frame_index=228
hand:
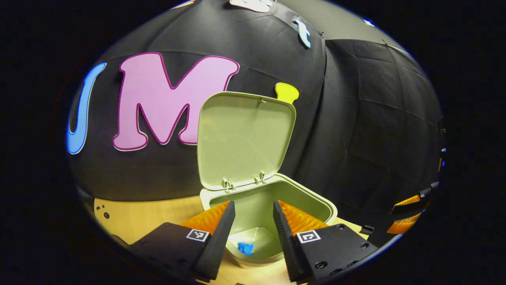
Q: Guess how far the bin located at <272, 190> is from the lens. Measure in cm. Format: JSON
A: {"result_cm": 30.9}
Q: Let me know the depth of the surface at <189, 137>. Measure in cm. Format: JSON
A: {"result_cm": 32.7}
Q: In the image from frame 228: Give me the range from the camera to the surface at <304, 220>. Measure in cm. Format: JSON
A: {"result_cm": 8.3}
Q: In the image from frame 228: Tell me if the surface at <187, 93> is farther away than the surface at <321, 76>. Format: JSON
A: {"result": false}
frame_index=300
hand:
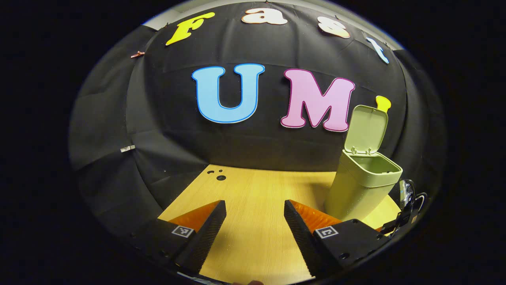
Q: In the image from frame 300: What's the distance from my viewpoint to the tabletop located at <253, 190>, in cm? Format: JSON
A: {"result_cm": 55.8}
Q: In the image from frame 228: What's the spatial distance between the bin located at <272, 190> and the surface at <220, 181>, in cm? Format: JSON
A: {"result_cm": 15.4}
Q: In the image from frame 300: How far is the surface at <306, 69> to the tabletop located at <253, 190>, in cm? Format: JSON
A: {"result_cm": 66.7}
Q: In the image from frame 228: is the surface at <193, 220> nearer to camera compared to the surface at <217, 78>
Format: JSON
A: {"result": true}
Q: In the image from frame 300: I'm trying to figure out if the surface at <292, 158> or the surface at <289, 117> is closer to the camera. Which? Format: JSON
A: {"result": "surface at <289, 117>"}
